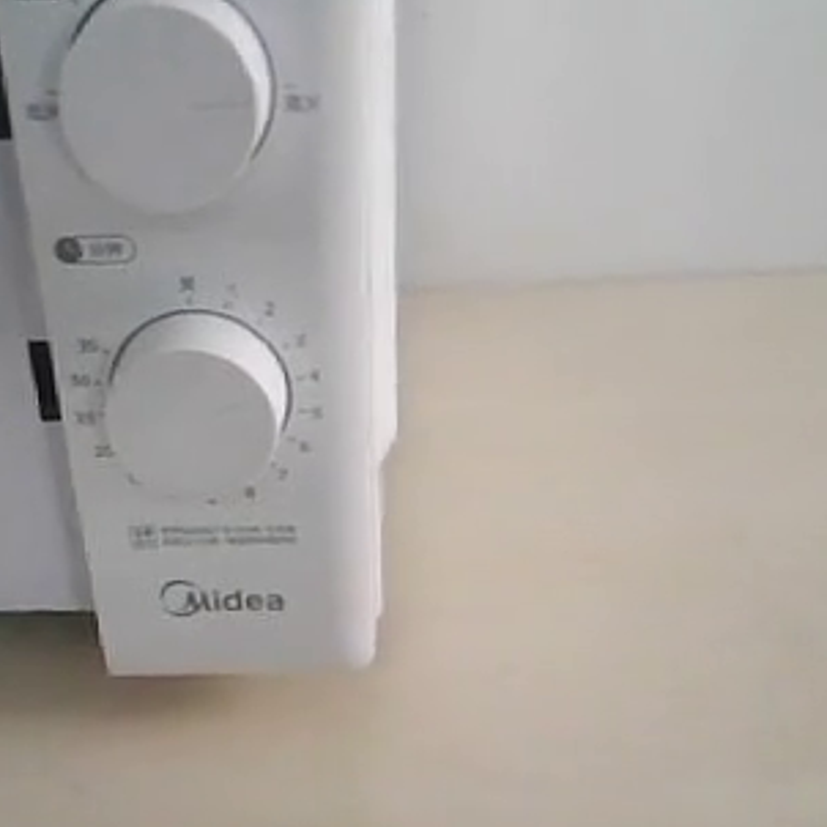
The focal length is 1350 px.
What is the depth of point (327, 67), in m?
0.296
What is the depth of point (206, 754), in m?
0.403
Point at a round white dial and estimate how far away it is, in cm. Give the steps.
Pixel: (165, 83)
Endpoints: (61, 101), (272, 101)
Size in the image = 272 - 61 = 211 px
Physical size ≈ 4.5 cm
Depth = focal length × physical size / size in the image = 1350 × 4.5 / 211 = 28.8 cm
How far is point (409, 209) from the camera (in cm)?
65.4
